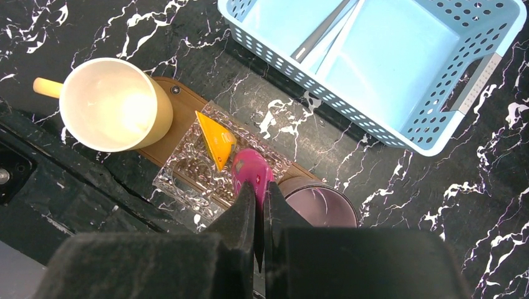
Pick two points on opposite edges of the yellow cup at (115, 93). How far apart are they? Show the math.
Physical size ≈ 8.0 cm
Opposite edges: (70, 132), (142, 71)
Size in pixels = √((142 - 70)² + (132 - 71)²) = 94 px
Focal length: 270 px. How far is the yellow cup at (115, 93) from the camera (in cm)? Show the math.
Distance = focal length · physical size / size in pixels = 270 · 8.0 / 94 = 23.0 cm
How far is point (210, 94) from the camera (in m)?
0.363
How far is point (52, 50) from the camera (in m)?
0.345
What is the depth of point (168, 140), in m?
0.331
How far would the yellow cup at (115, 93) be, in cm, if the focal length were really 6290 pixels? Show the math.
Distance = focal length · physical size / size in pixels = 6290 · 8.0 / 94 = 535.3 cm
